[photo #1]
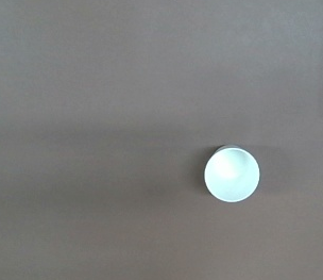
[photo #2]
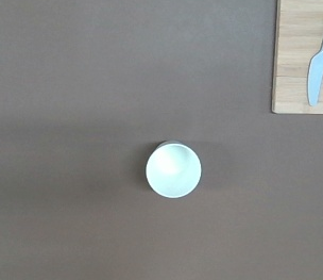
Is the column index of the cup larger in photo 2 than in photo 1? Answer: no
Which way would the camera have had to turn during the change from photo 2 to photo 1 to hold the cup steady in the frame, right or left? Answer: right
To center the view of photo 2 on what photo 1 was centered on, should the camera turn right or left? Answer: left
